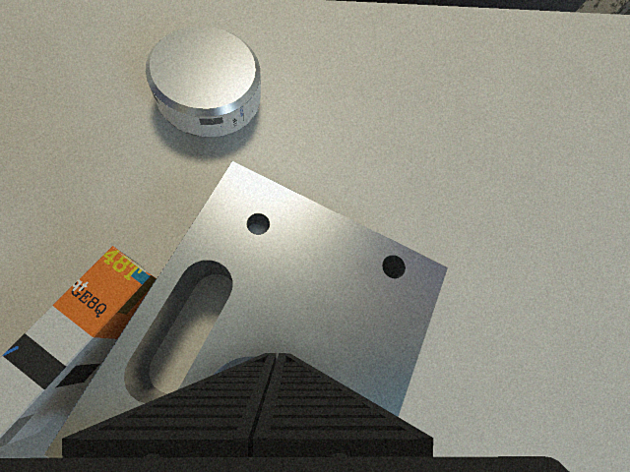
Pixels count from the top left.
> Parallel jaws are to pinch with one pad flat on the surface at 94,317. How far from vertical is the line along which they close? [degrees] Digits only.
0
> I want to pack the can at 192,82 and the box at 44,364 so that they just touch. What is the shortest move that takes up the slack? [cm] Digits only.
11
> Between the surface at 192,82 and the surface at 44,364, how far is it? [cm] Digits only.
20
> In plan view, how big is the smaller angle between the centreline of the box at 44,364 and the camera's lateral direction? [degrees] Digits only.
55
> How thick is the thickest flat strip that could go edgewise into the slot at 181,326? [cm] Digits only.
3
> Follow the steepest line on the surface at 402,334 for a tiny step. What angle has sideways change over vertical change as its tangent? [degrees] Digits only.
90
